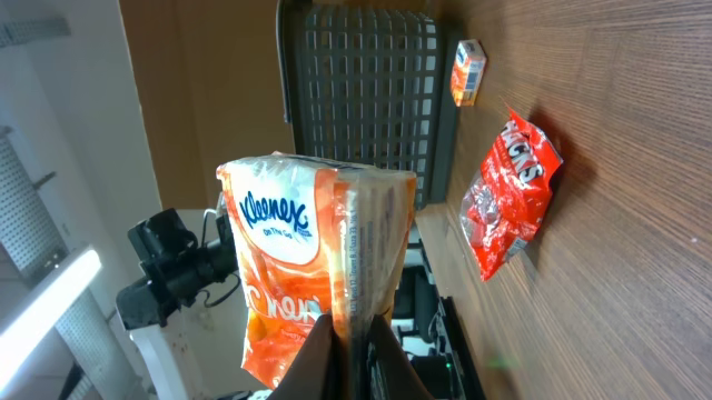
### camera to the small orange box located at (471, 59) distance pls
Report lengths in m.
~0.458 meters

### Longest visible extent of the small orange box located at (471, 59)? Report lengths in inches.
~3.4 inches

